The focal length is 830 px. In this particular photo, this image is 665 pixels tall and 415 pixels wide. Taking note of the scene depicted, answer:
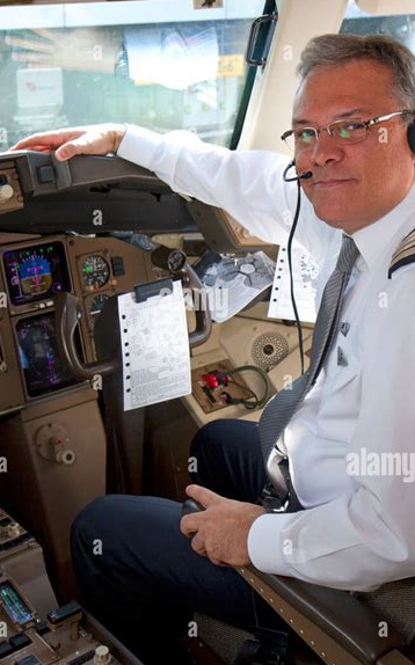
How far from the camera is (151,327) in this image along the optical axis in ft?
7.92

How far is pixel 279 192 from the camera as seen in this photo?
2307 millimetres

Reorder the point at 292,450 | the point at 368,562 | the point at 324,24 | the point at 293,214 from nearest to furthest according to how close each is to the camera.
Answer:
the point at 368,562 < the point at 292,450 < the point at 293,214 < the point at 324,24

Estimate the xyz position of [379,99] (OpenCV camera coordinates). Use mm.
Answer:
(335, -454, 1613)

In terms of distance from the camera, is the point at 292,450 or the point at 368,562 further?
the point at 292,450

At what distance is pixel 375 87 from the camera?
5.32 ft

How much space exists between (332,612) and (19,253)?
152 cm

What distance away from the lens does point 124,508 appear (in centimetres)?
187

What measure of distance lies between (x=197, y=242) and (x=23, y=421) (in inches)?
34.0

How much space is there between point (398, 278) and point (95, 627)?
108cm

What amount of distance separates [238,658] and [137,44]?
79.7 inches

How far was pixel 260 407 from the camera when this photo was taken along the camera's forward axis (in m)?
2.94

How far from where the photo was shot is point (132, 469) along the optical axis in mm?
2833

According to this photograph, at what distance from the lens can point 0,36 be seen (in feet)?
8.52

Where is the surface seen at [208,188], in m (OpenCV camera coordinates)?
(0.00, -0.42, 2.41)

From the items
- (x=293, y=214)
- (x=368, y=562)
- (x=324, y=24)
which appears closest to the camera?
(x=368, y=562)

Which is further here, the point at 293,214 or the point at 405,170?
the point at 293,214

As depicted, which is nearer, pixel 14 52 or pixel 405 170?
pixel 405 170

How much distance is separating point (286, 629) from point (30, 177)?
4.46 feet

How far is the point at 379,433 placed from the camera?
139cm

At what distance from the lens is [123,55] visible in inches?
110

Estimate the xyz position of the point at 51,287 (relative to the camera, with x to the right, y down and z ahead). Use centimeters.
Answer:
(-49, -14, 258)

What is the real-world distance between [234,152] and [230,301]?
57cm
